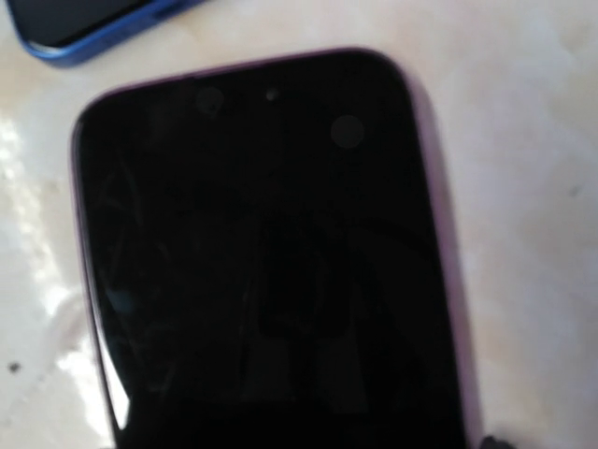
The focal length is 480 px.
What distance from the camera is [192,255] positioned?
0.293 ft

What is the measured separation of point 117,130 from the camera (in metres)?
0.092

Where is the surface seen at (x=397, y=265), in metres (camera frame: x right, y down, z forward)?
(0.020, 0.008, 0.090)

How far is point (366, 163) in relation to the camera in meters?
0.091

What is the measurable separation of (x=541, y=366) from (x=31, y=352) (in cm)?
11.3

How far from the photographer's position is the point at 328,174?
9.0 centimetres

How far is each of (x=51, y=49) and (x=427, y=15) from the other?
0.282ft

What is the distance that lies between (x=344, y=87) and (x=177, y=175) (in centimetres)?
3.7

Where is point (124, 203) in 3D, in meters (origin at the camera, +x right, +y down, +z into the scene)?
(-0.033, -0.004, 0.091)

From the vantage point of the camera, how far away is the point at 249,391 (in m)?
0.087

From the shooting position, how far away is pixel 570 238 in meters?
0.098

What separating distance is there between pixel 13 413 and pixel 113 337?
0.117 ft

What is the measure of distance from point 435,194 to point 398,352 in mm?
34

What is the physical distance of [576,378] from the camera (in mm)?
95

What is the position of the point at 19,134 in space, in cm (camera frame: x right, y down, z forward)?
(-6.4, -2.1, 10.1)

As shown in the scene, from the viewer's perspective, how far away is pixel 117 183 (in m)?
0.091

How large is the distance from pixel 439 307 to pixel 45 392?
3.41 inches

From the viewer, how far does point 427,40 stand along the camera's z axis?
0.102m
